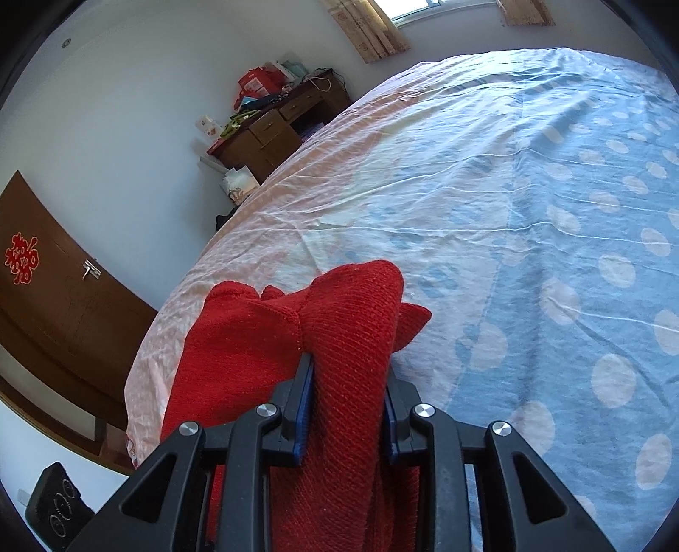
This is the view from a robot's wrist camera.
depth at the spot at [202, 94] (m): 1.409
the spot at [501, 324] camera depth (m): 0.125
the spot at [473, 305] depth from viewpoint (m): 0.142
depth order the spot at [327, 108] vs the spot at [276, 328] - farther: spot at [327, 108]
